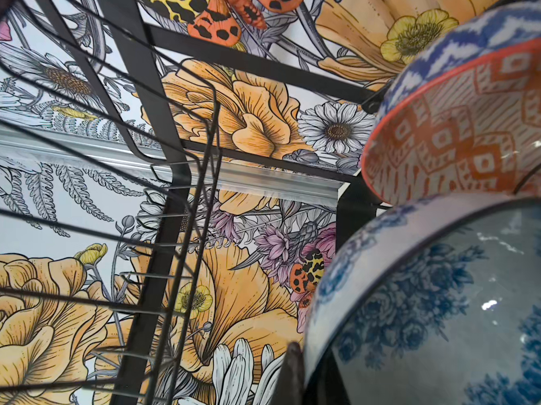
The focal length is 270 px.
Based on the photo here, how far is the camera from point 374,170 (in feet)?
0.443

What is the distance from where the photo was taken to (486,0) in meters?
0.181

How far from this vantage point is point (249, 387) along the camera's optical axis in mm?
485

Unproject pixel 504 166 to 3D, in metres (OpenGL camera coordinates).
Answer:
(0.134, 0.019, -0.136)

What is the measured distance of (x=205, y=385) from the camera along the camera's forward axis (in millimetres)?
480

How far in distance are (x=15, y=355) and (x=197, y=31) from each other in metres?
0.523

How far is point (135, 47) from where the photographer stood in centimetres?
15.2

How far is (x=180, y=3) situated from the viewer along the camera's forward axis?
0.805ft

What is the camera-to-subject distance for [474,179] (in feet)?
0.480

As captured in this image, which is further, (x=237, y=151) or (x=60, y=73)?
(x=237, y=151)

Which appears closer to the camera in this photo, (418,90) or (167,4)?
(418,90)

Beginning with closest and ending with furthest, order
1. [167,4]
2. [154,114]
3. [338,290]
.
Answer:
[338,290]
[154,114]
[167,4]

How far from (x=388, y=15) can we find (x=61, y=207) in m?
0.579

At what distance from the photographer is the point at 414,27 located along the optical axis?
0.215 metres

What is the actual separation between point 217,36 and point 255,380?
495 mm

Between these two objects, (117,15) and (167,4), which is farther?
(167,4)

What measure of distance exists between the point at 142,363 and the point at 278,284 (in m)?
0.330

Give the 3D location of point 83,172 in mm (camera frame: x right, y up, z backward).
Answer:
(-335, 52, -548)

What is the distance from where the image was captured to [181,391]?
47.7cm

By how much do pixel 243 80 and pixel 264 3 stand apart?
10.2 cm

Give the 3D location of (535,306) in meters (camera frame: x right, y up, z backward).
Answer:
(0.114, -0.042, -0.101)

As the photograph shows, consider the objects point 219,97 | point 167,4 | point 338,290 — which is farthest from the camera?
point 219,97

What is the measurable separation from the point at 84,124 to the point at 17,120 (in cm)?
11.2
